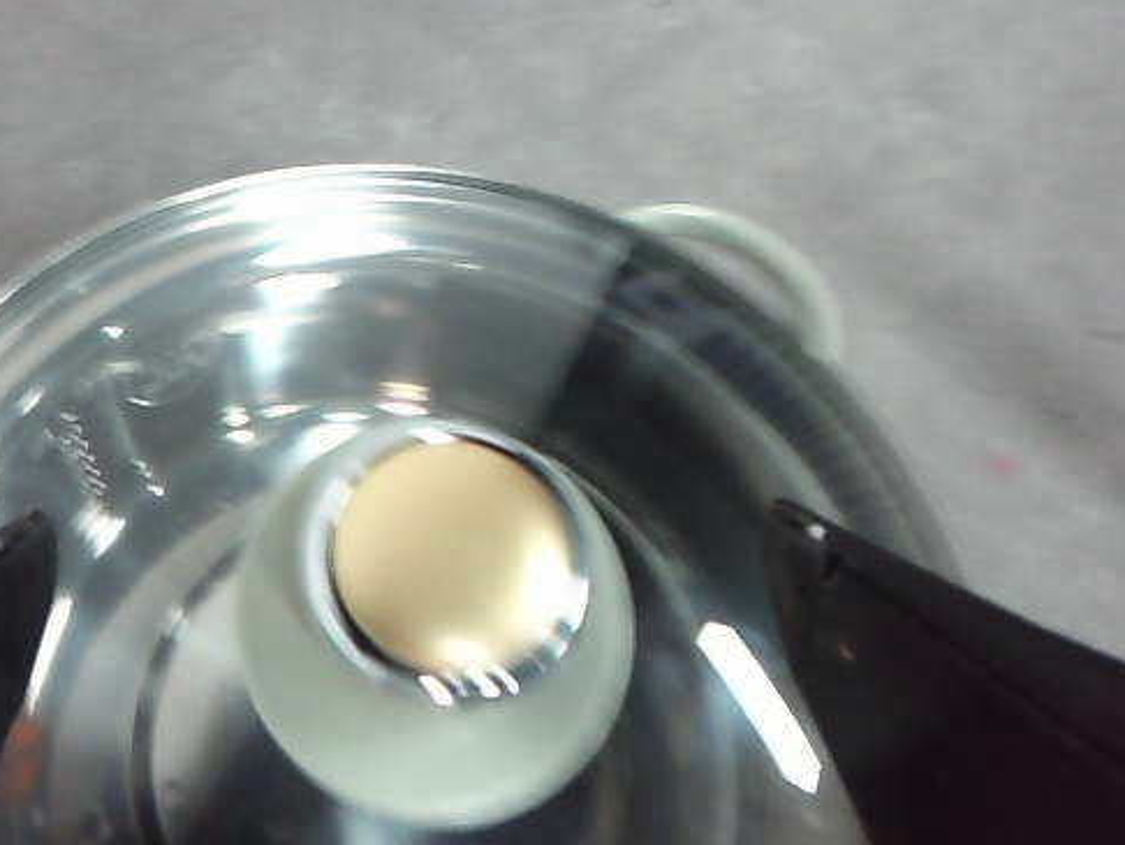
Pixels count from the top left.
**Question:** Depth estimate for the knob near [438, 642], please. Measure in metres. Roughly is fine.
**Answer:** 0.16 meters

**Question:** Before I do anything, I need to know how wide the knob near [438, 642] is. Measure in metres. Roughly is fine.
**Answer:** 0.04 meters

